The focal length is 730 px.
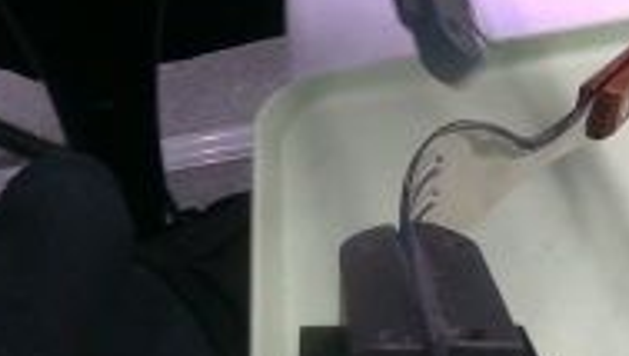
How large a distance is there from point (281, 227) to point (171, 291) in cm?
5.1

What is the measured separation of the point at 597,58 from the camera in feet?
1.13

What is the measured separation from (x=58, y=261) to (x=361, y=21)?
0.22 m

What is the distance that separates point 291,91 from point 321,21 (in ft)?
0.26

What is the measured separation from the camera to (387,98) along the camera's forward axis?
355mm

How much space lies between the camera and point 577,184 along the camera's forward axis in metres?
0.29

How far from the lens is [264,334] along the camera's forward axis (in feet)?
0.83

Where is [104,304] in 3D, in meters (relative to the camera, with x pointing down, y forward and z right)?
(0.046, 0.262, -0.076)

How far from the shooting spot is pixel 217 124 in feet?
4.26

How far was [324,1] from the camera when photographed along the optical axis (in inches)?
17.10

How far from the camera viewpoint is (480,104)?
337 millimetres

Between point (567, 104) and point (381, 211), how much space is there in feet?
0.33

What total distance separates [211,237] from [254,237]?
0.04 m

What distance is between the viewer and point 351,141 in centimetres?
33.6

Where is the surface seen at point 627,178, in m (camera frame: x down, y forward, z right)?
(0.000, 0.284, 0.124)

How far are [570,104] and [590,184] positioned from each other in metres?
0.05

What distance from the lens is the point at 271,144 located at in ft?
1.10

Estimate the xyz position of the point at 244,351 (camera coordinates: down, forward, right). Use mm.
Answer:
(64, 261, -25)
